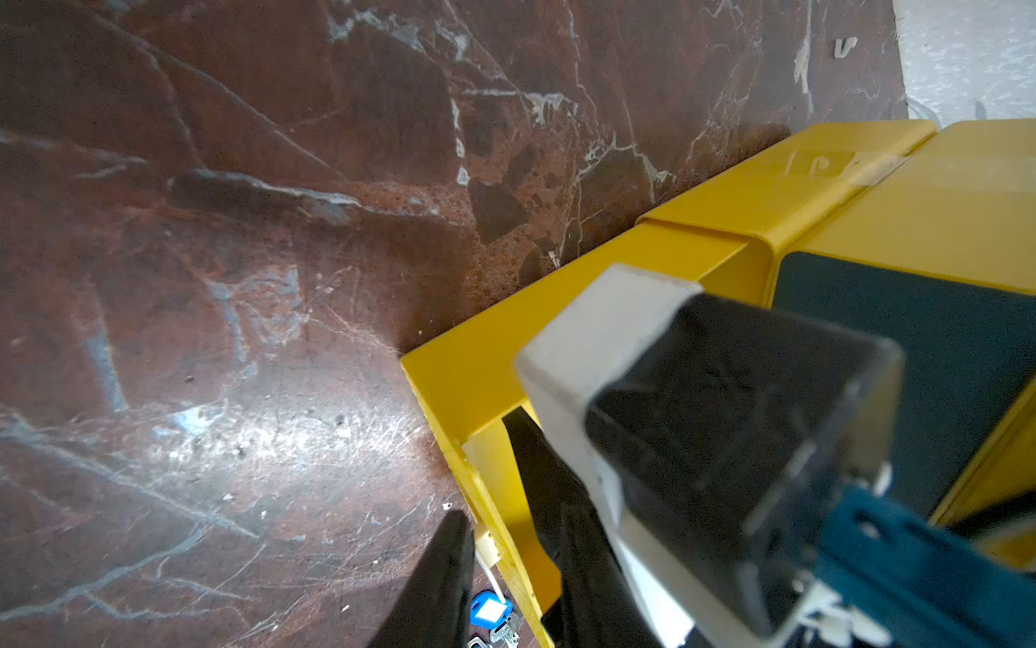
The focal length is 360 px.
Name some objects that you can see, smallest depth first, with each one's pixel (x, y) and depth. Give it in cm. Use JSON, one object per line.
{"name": "yellow box", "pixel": [727, 234], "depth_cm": 16.4}
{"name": "small blue plastic object", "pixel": [488, 612], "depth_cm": 25.7}

